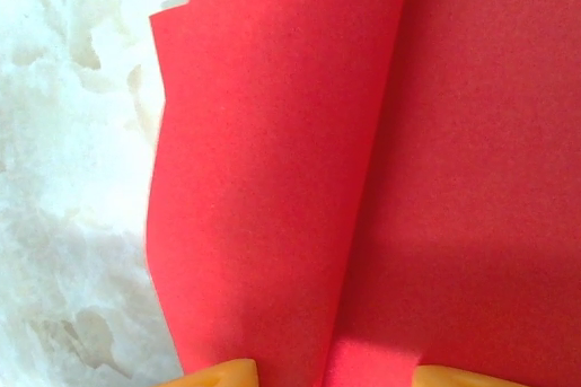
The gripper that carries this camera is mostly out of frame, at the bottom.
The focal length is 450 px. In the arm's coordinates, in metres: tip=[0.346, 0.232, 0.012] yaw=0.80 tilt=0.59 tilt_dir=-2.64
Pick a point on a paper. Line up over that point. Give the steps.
Paper: at (520, 163)
Spot straight below the gripper: (350, 372)
Gap right in the image ≈ 0.030 m
Gap up in the image ≈ 0.048 m
Image right, in the arm's axes = (cos(yaw), sin(yaw)) = (cos(0.80), sin(0.80)) = (0.697, 0.717)
Image up, in the arm's axes = (-sin(yaw), cos(yaw)) = (-0.717, 0.697)
Move = gap right × image right + gap up × image up = 0.030 × (0.697, 0.717) + 0.048 × (-0.717, 0.697) = (-0.014, 0.055) m
Target = tip + move = (0.346, 0.232) + (-0.014, 0.055) = (0.332, 0.287) m
Distance to move = √((-0.014)² + 0.055²) = 0.057 m
Lined up to begin with (within 0.02 m)? 0.057 ≥ 0.02, so no
